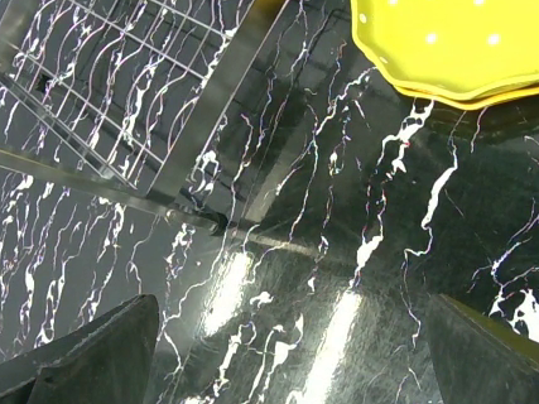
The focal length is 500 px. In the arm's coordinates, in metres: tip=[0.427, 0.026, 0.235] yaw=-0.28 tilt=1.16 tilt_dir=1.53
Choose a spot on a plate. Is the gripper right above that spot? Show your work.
Plate: pixel (463, 15)
Spot straight below the gripper: (451, 333)
Offset right in the picture ≈ 0.033 m
Offset up in the picture ≈ 0.214 m
Picture right, in the arm's axes = (cos(yaw), sin(yaw)) = (cos(-0.28), sin(-0.28)) = (0.961, -0.276)
Picture up, in the arm's axes = (-sin(yaw), cos(yaw)) = (0.276, 0.961)
Move = offset right × picture right + offset up × picture up = 0.033 × (0.961, -0.276) + 0.214 × (0.276, 0.961) = (0.091, 0.197) m
New position = tip + move = (0.427, 0.026) + (0.091, 0.197) = (0.518, 0.223) m
Length of the move = √(0.091² + 0.197²) = 0.217 m
Lined up (within 0.02 m)? 0.217 ≥ 0.02, so no
